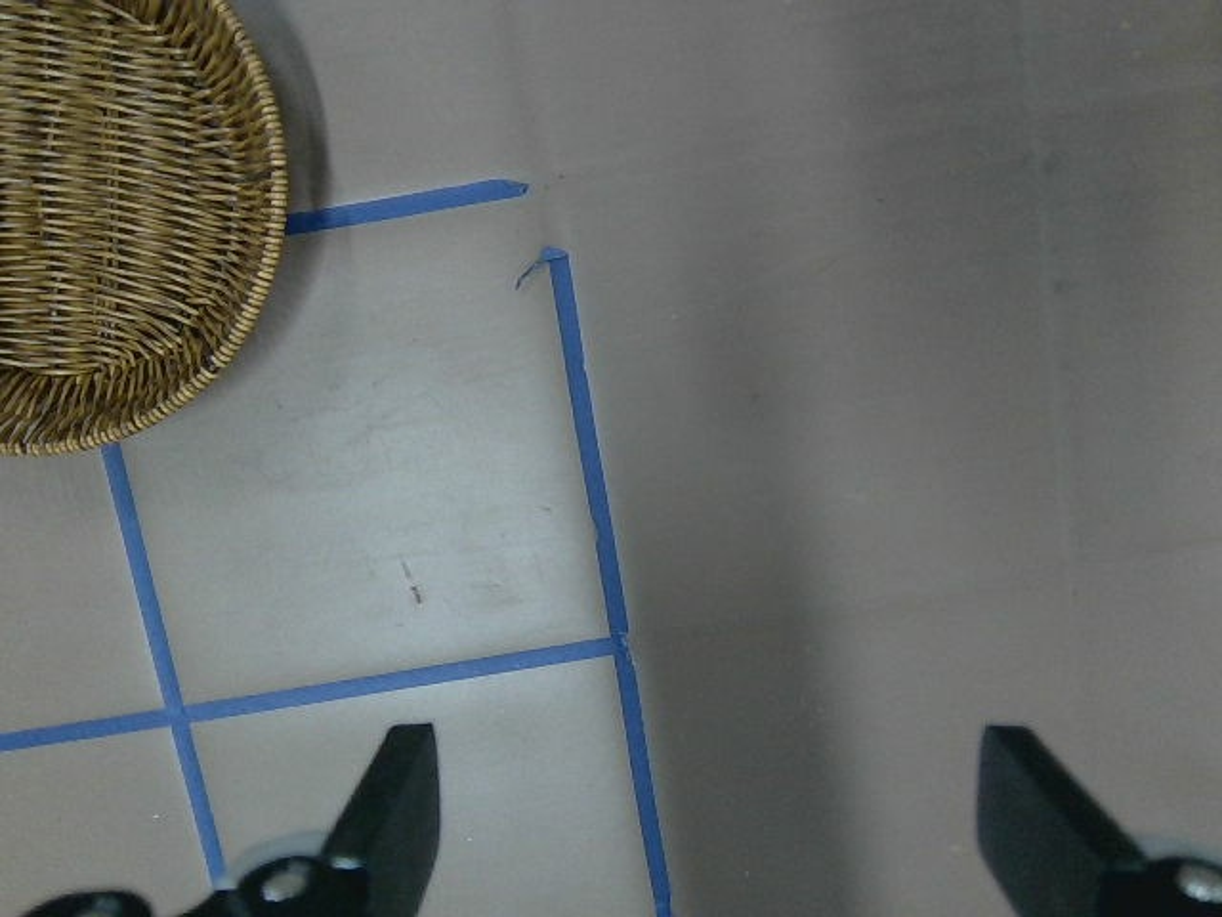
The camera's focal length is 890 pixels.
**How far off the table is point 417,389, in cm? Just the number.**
0.0

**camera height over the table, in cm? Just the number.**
44.6

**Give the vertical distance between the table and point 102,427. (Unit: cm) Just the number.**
3.9

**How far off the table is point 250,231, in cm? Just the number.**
1.7

